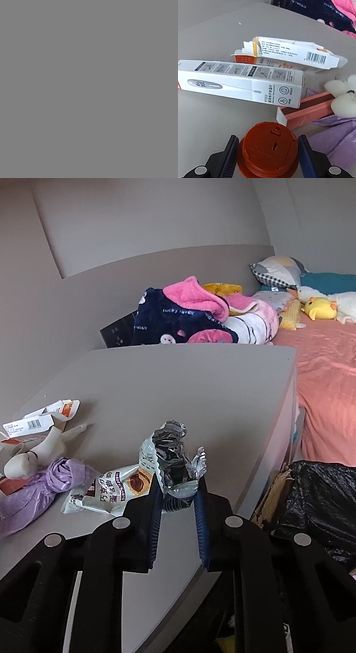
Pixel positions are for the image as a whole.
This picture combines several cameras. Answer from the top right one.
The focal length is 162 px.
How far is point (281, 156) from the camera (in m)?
0.093
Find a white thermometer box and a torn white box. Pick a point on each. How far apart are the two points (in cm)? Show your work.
White thermometer box: at (231, 83), depth ≈ 14.5 cm
Torn white box: at (294, 56), depth ≈ 18.4 cm
Offset in the image plane ≈ 7.4 cm
Depth offset = 18.4 - 14.5 = 3.9 cm
Total distance = √(offset in the image plane² + depth offset²) = √(7.4² + 3.9²) = 8.4 cm
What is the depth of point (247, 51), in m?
0.183
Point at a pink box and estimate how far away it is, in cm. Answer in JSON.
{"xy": [307, 111], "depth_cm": 14.9}
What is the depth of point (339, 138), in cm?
14.9
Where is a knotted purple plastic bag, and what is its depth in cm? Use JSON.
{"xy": [351, 133], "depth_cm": 15.1}
